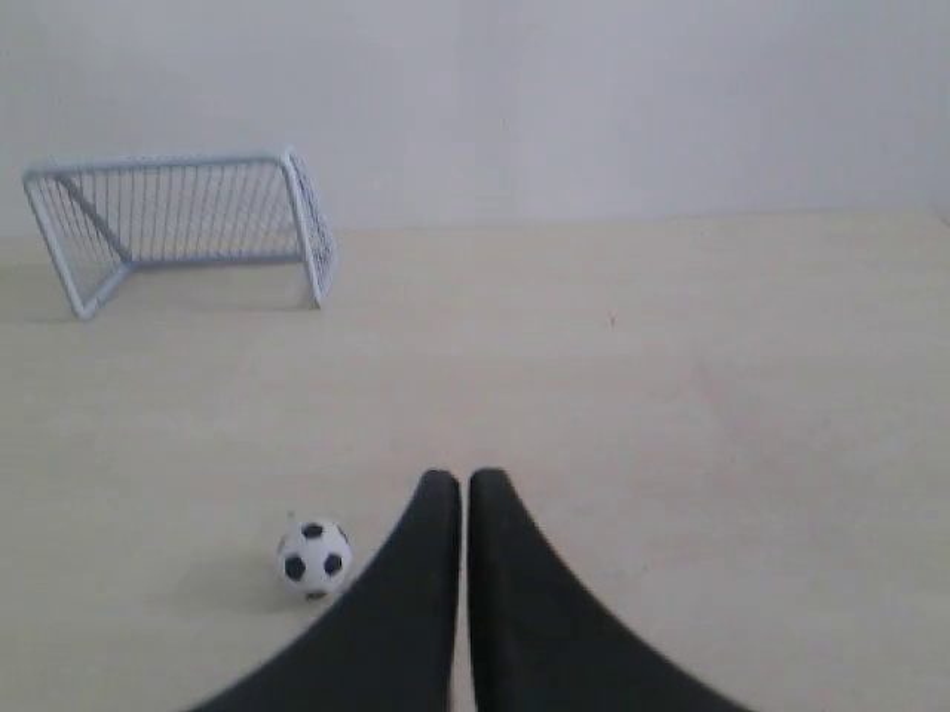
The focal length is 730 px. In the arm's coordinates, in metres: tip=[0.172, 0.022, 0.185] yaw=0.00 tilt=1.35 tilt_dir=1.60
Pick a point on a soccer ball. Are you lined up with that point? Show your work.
Soccer ball: at (315, 555)
Going straight down, the gripper lands: below the image
Error right in the image ≈ -0.088 m
Error up in the image ≈ 0.148 m
Image right, in the arm's axes = (cos(yaw), sin(yaw)) = (cos(0.00), sin(0.00)) = (1.000, 0.000)
Image up, in the arm's axes = (-sin(yaw), cos(yaw)) = (0.000, 1.000)
Move = error right * image right + error up * image up = -0.088 * (1.000, 0.000) + 0.148 * (0.000, 1.000) = (-0.088, 0.148) m
Target = tip + move = (0.172, 0.022) + (-0.088, 0.148) = (0.084, 0.170) m
Length of the move = sqrt((-0.088)^2 + 0.148^2) = 0.172 m
Lined up (within 0.02 m)? 0.172 >= 0.02, so no
